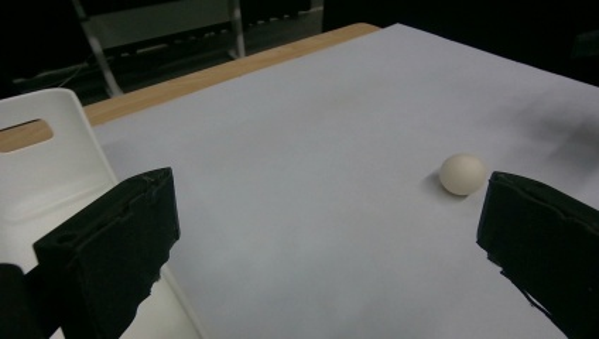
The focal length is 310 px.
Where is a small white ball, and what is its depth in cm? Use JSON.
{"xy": [462, 173], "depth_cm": 27.9}
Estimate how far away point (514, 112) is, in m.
0.41
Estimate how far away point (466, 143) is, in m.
0.36
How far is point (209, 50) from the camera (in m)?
2.09
